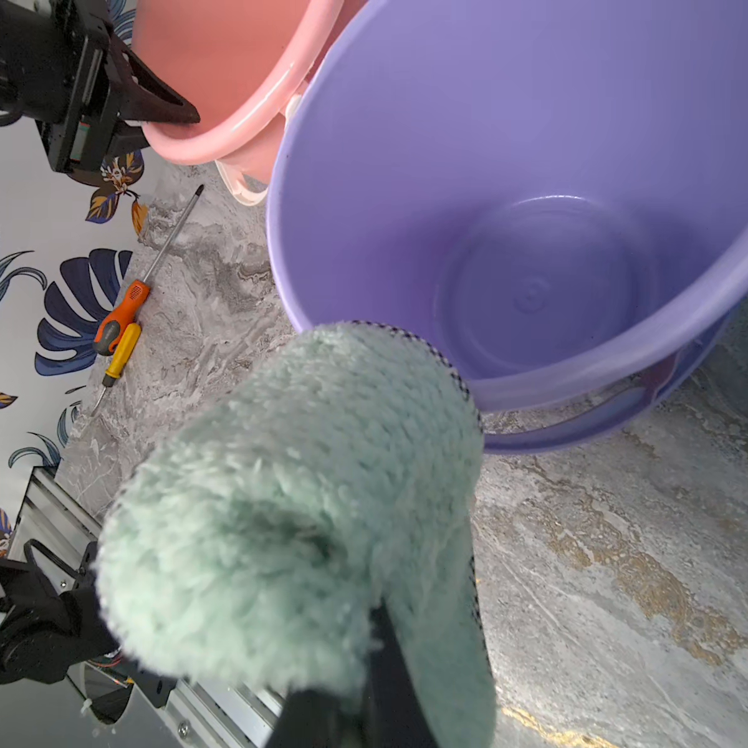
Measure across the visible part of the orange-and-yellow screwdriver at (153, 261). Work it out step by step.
Actual size ≈ 25.7 cm
Edge pixels: (98, 353), (200, 185)
Size in the image = sqrt((200 - 98)^2 + (353 - 185)^2) = 197 px
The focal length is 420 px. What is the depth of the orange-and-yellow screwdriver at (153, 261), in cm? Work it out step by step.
Depth = focal length * actual size / size in the image = 420 * 25.7 / 197 = 54.8 cm
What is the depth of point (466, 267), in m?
0.28
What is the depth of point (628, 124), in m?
0.21
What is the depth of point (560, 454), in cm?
28.2
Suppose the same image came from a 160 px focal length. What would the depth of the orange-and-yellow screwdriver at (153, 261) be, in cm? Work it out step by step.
Depth = focal length * actual size / size in the image = 160 * 25.7 / 197 = 20.9 cm
